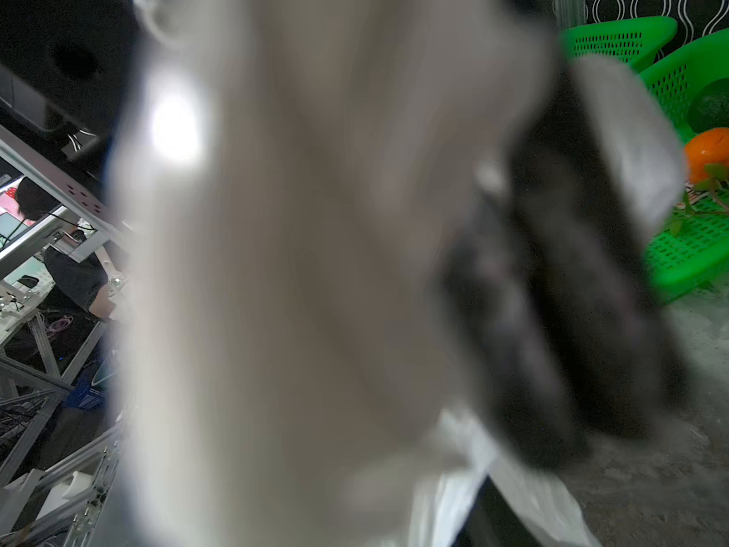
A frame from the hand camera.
Input: I want the one farther from the camera, the spot at pixel column 644, row 510 or the spot at pixel column 699, row 200.
a) the spot at pixel column 699, row 200 b) the spot at pixel column 644, row 510
Output: a)
Input: Figure out the depth difference between the spot at pixel column 591, row 45 and the closer spot at pixel column 69, row 161
a) 28.4 centimeters b) 50.7 centimeters
Output: a)
Input: The spot at pixel column 700, row 77: more than 23 centimeters from the lens or not?
a) No b) Yes
Output: b)
Input: Would you say the spot at pixel column 57, row 182 lies more than 50 centimeters from where the camera is?
a) Yes b) No
Output: b)
Input: Depth estimate for the spot at pixel column 657, row 25, please.
a) 68.6 centimeters b) 101.9 centimeters c) 151.6 centimeters d) 46.1 centimeters
Output: d)
Input: Compute the norm of the vector from the spot at pixel column 69, row 161 to the spot at pixel column 644, row 510.
a) 56.8 centimeters b) 84.8 centimeters c) 38.1 centimeters d) 25.5 centimeters
Output: a)
Input: I want to know how far the spot at pixel column 57, row 182 is from the spot at pixel column 591, row 45.
a) 83.5 centimeters b) 48.7 centimeters c) 28.4 centimeters
Output: a)
